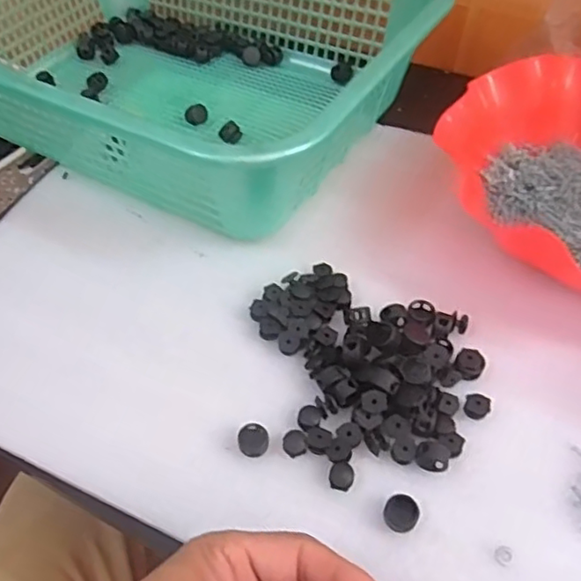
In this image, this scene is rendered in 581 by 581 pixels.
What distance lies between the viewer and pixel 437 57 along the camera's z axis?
59.9 cm

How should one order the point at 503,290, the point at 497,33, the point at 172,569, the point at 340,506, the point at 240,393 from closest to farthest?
the point at 172,569 < the point at 340,506 < the point at 240,393 < the point at 503,290 < the point at 497,33

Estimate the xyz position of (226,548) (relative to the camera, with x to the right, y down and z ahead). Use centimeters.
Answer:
(-2.7, 10.8, 25.1)

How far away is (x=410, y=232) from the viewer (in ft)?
1.452

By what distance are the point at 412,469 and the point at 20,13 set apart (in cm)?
53.1

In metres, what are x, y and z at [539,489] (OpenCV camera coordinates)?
(0.130, 0.105, 0.331)

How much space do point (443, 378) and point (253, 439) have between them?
0.382ft

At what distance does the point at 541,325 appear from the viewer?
1.282 feet

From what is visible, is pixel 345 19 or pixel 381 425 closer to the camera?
pixel 381 425

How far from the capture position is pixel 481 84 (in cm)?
46.5

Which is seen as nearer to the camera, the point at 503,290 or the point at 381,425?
the point at 381,425

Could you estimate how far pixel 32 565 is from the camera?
0.440 meters

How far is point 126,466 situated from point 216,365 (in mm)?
80

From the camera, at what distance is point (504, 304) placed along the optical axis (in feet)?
1.318

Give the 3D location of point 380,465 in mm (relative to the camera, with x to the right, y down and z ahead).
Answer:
(49, 96, 339)

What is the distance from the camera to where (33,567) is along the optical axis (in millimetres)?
439

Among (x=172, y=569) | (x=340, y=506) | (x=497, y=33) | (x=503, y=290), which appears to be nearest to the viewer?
(x=172, y=569)

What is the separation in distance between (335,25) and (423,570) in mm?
461

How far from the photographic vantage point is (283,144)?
351 millimetres

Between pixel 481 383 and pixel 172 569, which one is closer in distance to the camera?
pixel 172 569

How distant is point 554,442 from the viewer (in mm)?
348

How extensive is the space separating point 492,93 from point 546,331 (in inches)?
7.46

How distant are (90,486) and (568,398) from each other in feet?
0.913
